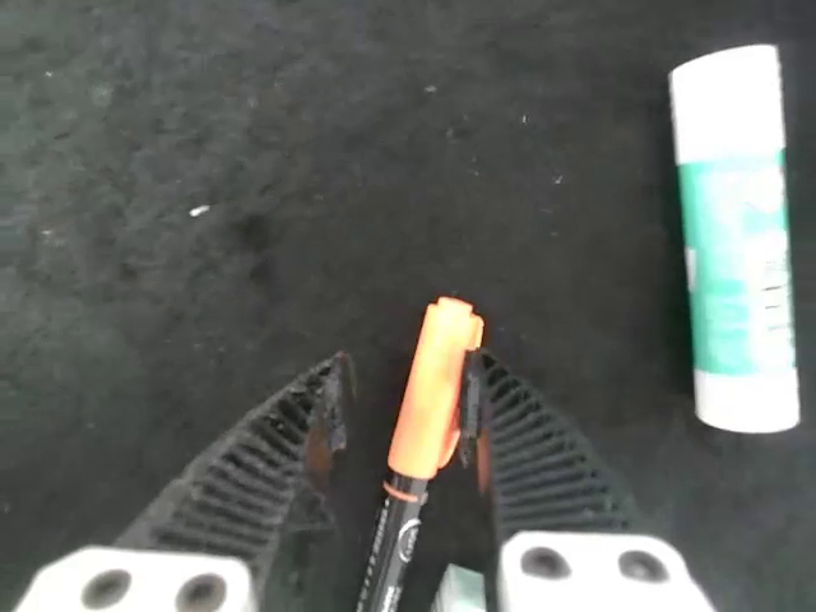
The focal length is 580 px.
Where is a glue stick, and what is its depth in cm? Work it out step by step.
Location: (733, 236)
Opposite edges: (723, 49), (748, 432)
Size in pixels = √((748 - 723)² + (432 - 49)²) = 384 px
Physical size ≈ 8.4 cm
Depth = focal length · physical size / size in pixels = 580 · 8.4 / 384 = 12.7 cm
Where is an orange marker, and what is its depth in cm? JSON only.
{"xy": [427, 395], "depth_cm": 13.4}
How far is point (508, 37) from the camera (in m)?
0.137
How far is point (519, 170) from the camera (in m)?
0.141
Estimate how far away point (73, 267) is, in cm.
13.7
